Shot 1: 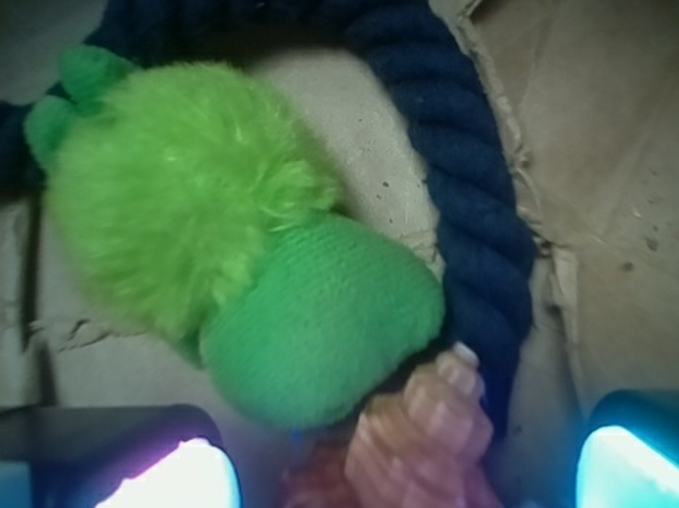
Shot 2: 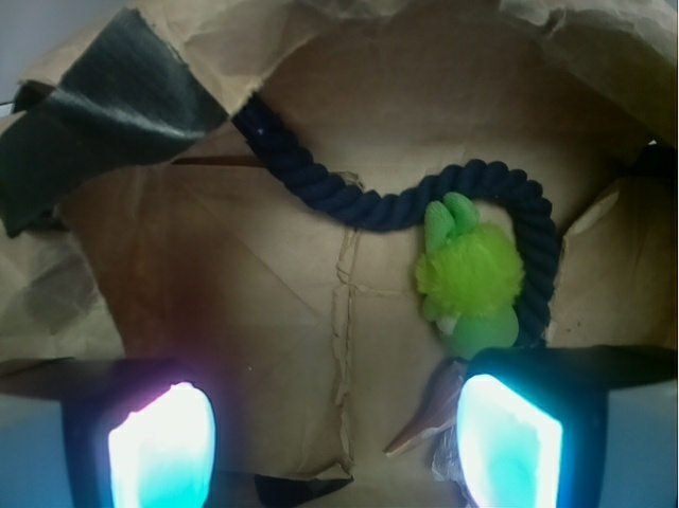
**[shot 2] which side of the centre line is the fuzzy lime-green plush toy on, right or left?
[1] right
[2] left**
[1]

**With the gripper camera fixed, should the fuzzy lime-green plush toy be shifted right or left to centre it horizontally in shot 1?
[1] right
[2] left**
[1]

